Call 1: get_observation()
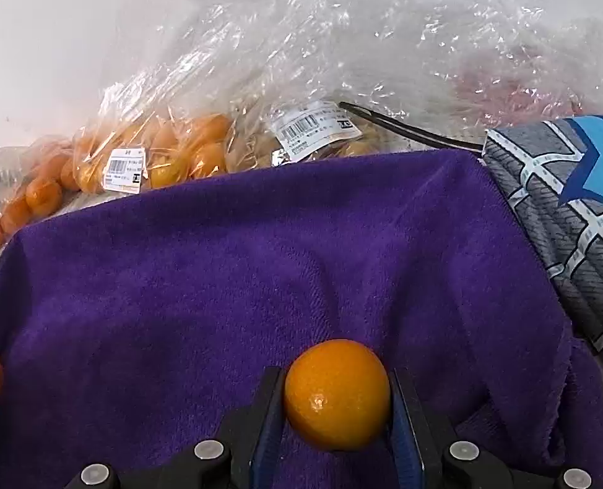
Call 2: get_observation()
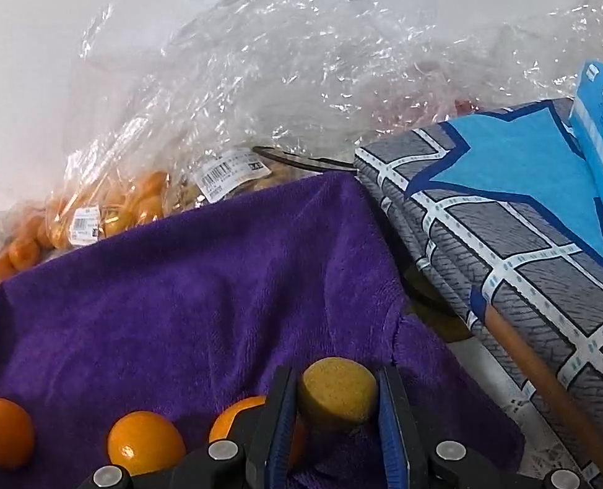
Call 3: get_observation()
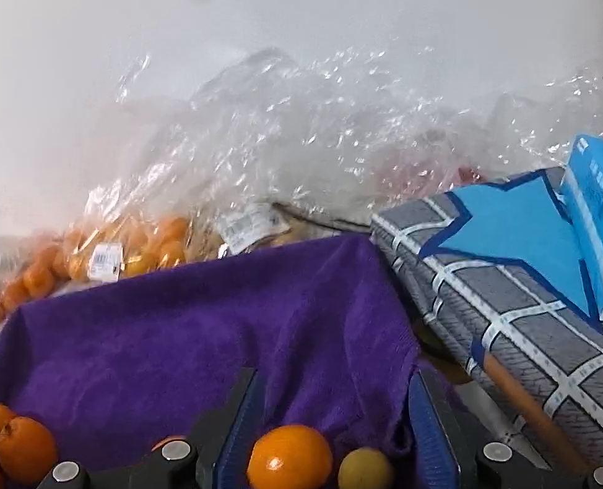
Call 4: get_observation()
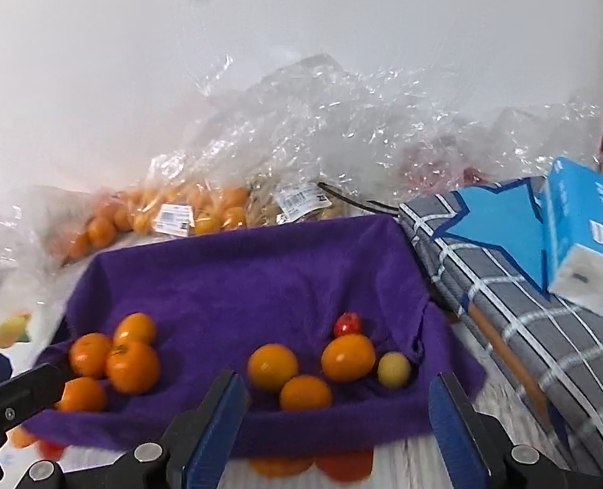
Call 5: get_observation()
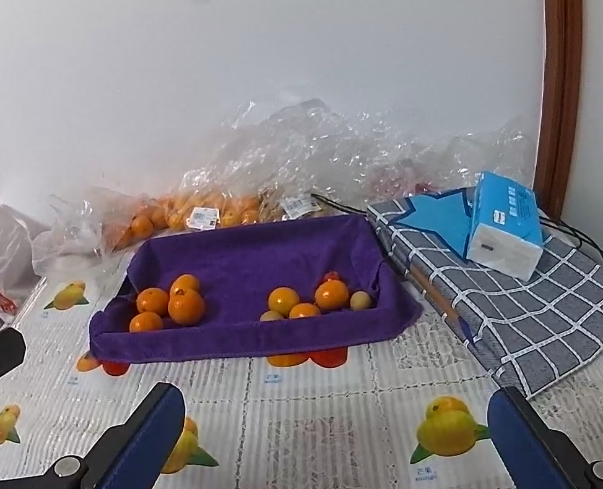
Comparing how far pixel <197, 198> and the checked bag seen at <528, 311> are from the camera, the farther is pixel <197, 198>.
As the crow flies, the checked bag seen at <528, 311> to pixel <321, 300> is 0.230 m.
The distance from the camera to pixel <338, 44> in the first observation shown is 0.268 m.
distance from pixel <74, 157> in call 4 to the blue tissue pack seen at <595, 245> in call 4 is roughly 0.665 m
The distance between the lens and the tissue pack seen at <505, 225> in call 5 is 0.396 m.
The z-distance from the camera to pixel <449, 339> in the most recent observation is 0.366 m.
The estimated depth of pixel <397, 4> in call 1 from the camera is 0.258 m.
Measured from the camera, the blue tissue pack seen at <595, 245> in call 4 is 0.222 m away.
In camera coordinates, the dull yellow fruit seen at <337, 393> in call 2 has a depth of 0.104 m.
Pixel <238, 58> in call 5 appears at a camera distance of 0.591 m.
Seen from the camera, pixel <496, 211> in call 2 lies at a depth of 0.152 m.
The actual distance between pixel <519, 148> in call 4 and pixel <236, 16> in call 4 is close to 0.396 m.
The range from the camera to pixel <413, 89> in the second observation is 0.295 m.
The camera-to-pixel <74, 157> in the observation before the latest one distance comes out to 0.519 m.
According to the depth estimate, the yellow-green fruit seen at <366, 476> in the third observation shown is 0.126 m from the camera.
